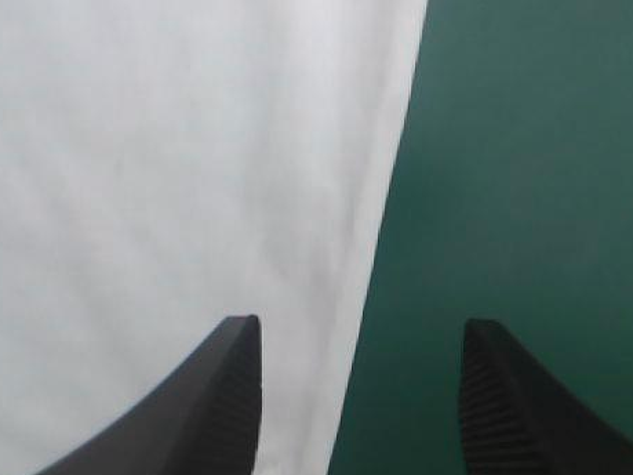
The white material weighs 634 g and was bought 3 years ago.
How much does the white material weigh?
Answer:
The white material weighs 634 g.
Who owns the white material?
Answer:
Can't tell from the photo.
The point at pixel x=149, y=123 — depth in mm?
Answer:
Close to 228 mm.
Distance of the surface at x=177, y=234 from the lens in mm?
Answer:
I'd say 236 mm.
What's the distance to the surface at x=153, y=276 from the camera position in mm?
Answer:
240 mm, roughly.
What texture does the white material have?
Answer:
It looks soft, with faint wrinkles and gentle folds.
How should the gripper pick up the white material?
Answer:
Pinch it gently near its edge and lift slowly so it doesn't snag or bunch up.
